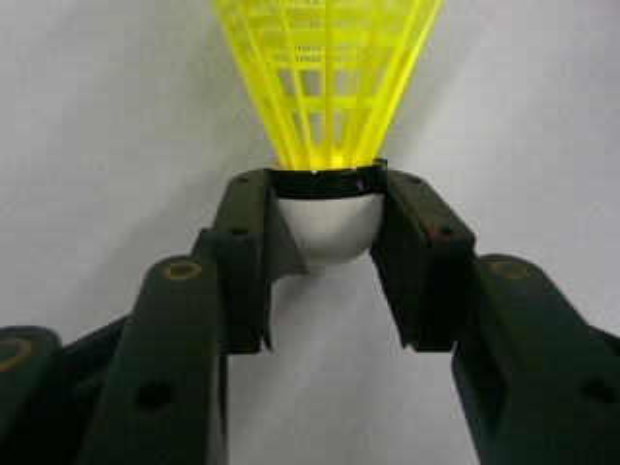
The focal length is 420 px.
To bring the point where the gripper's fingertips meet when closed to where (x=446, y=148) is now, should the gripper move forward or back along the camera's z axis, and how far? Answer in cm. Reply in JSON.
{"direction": "forward", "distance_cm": 2.7}

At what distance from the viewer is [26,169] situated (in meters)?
0.110

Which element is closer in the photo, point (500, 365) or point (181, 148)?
point (500, 365)

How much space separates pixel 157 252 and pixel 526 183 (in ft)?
0.392

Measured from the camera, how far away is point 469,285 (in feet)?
0.257

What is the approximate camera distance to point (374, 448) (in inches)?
5.18

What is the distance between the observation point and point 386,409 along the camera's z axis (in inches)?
5.21

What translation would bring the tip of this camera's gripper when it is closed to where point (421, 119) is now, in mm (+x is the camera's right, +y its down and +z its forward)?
(32, -31, 25)

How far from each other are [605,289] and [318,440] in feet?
0.366

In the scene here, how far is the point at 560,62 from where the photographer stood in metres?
0.143

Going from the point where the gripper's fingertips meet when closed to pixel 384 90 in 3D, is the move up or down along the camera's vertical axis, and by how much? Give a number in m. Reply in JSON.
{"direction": "up", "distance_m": 0.026}

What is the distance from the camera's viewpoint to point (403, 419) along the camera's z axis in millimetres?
133

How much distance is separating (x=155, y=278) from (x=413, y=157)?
0.296 ft

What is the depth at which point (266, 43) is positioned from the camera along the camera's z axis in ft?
0.276

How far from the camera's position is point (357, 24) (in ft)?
0.272

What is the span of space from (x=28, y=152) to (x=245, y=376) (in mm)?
86

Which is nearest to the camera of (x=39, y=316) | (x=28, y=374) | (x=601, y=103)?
(x=28, y=374)

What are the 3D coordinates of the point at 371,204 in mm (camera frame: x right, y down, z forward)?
(13, -6, 87)

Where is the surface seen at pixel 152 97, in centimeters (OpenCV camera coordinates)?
(-4.4, -3.8, 11.7)

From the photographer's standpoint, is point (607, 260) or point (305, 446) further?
point (607, 260)

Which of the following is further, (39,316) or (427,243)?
(39,316)

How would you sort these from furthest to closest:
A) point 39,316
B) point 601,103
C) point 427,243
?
1. point 601,103
2. point 39,316
3. point 427,243

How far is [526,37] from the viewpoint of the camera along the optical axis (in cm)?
14.1

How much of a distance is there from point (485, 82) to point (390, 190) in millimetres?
72

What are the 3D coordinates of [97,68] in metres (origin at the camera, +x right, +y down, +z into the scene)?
(-0.058, -0.045, 0.113)

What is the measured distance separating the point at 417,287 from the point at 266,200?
0.120ft

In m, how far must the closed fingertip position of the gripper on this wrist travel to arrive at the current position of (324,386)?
0.055
